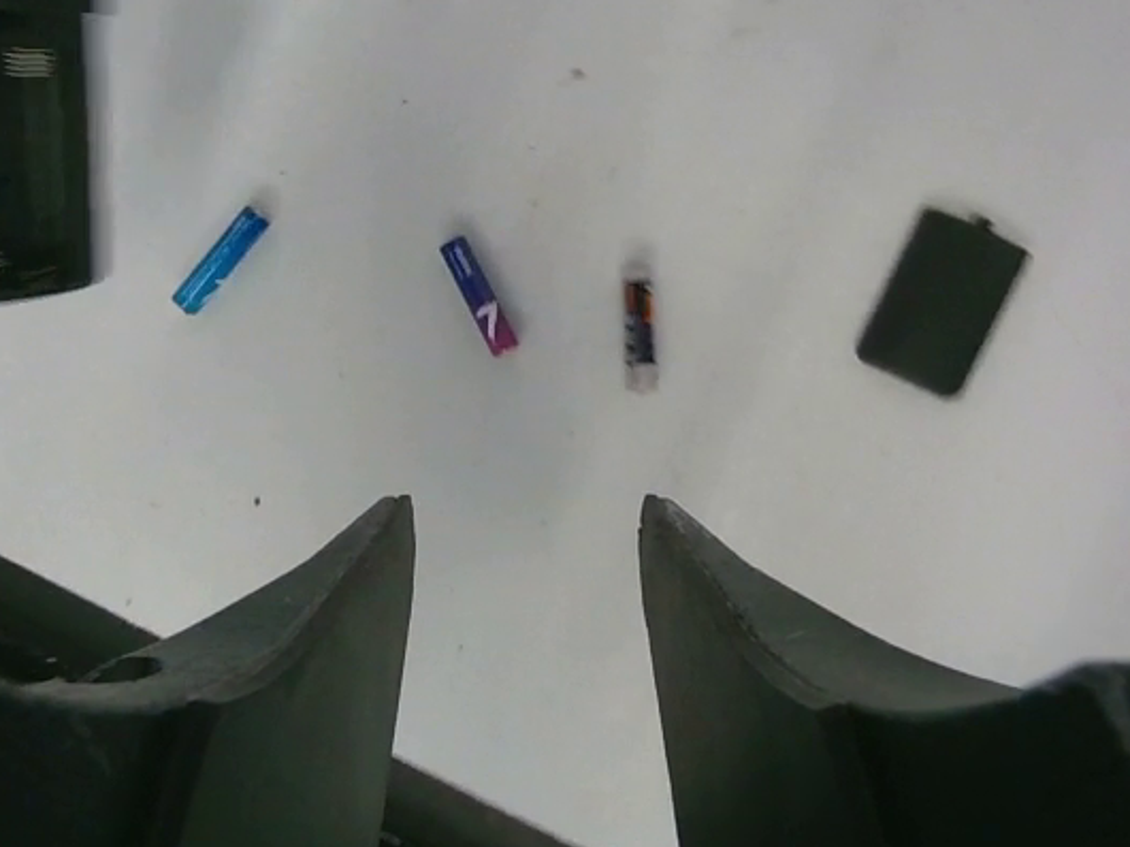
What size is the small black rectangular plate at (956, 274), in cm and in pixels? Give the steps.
True size ≈ 5.9 cm
Edges: (904, 378), (982, 219)
Apparent size = √((982 − 904)² + (378 − 219)²) = 177 px
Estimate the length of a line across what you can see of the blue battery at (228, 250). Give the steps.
True size ≈ 4.4 cm
Edges: (181, 309), (259, 213)
Apparent size = √((259 − 181)² + (309 − 213)²) = 124 px
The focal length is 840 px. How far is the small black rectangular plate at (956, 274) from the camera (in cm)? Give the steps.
Distance from the camera = focal length × true size ÷ apparent size = 840 × 5.9 ÷ 177 = 28.0 cm
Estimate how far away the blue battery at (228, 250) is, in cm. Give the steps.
Distance from the camera = focal length × true size ÷ apparent size = 840 × 4.4 ÷ 124 = 29.8 cm
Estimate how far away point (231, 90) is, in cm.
30.1
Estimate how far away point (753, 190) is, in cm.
29.0
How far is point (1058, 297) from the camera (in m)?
0.283
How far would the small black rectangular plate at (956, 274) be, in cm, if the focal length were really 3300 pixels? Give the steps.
Distance from the camera = focal length × true size ÷ apparent size = 3300 × 5.9 ÷ 177 = 110.0 cm
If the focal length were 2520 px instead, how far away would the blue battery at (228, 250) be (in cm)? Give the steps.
Distance from the camera = focal length × true size ÷ apparent size = 2520 × 4.4 ÷ 124 = 89.4 cm
